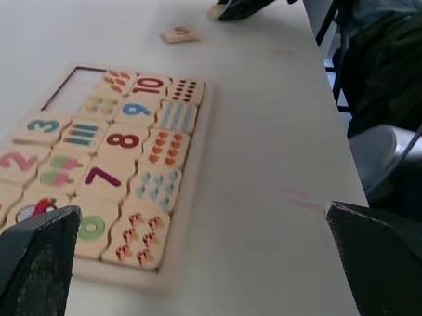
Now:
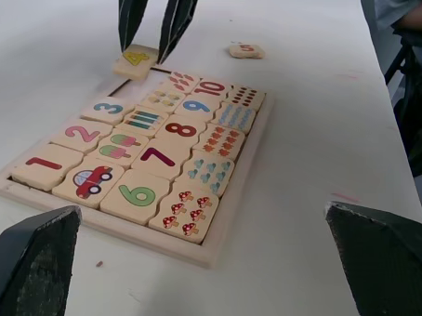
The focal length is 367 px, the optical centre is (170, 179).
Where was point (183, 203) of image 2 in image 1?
[134, 227]
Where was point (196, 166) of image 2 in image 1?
[143, 182]
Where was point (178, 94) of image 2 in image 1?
[116, 97]
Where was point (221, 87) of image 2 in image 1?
[160, 83]
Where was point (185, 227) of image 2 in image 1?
[139, 255]
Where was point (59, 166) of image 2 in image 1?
out of view
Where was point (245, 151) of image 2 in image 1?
[191, 155]
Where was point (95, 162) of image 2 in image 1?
[37, 194]
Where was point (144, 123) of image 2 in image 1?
[84, 138]
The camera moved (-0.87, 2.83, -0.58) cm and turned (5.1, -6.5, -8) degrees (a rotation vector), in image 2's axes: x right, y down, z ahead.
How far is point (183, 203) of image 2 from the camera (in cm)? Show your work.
Same point in image 1: (134, 227)
Lens distortion: small
Corrected for the turn = (134, 227) rotated by (-5.1, 6.5, 8) degrees = (167, 258)
Shift in y = 258 - 203 = 55 px
Pixels from centre = 258 - 179 = 79 px
Depth = (focal length × move down - pixels from centre × move ahead) / shift = (367 × 2.83 - 79 × (-0.58)) / 55 = (1038.61 - (-45.82)) / 55 = 1084.43 / 55 = 19.7 cm
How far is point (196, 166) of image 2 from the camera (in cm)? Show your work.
Same point in image 1: (143, 182)
Lens distortion: small
Corrected for the turn = (143, 182) rotated by (-5.1, 6.5, 8) degrees = (182, 214)
Shift in y = 214 - 166 = 48 px
Pixels from centre = 214 - 179 = 35 px
Depth = (focal length × move down - pixels from centre × move ahead) / shift = (367 × 2.83 - 35 × (-0.58)) / 48 = (1038.61 - (-20.3)) / 48 = 1058.91 / 48 = 22.1 cm
